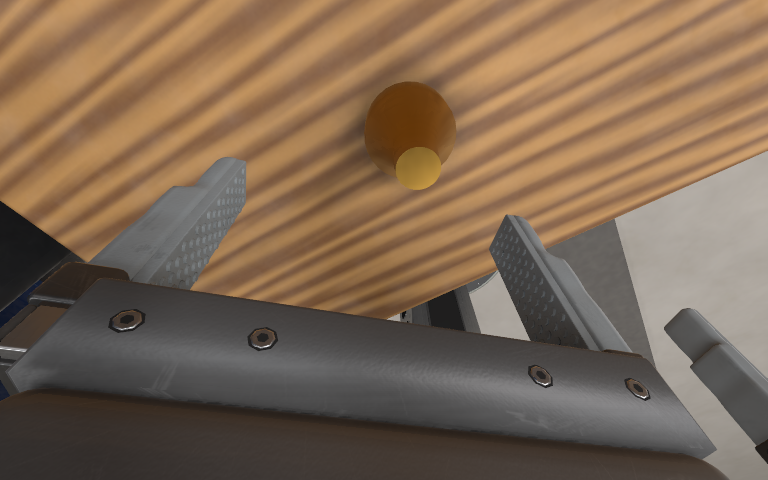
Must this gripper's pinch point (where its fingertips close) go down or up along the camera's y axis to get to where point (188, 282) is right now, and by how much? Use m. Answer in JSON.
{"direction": "down", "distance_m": 0.026}

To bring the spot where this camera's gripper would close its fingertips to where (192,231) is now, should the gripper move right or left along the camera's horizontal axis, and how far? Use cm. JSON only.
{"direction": "left", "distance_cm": 5.1}

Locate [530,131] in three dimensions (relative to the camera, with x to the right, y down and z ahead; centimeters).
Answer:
(15.5, -11.5, 37.1)

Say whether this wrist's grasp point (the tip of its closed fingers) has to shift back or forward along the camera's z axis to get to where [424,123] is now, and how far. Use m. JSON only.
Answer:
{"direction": "forward", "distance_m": 0.144}

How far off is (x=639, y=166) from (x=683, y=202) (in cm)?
135.4

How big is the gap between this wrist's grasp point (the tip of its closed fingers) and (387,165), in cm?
17.8

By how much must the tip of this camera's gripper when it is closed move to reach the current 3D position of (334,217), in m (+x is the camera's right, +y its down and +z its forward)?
(-0.058, -0.014, 0.274)

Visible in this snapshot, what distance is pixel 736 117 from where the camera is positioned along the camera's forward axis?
0.366 meters

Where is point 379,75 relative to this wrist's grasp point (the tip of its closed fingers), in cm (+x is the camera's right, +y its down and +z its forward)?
(-0.2, -14.5, 18.6)

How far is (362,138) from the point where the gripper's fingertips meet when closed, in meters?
0.240

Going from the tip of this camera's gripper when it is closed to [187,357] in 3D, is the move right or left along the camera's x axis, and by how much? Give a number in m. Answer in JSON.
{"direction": "left", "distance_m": 0.027}

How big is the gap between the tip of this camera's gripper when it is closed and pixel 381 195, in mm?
261

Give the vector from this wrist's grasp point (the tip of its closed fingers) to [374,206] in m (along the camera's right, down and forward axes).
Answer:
(-0.009, -0.026, 0.266)

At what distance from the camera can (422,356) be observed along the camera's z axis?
6.2 cm

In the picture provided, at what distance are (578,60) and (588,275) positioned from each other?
1.502 m

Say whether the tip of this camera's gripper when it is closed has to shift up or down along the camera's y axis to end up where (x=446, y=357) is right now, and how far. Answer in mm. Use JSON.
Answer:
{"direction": "down", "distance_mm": 35}

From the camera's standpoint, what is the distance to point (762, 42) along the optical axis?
32.7 centimetres

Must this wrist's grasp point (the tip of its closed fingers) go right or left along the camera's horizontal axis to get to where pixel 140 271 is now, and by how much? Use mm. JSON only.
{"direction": "left", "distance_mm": 53}

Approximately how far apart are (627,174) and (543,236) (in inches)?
4.45

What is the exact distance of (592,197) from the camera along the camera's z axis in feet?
1.367
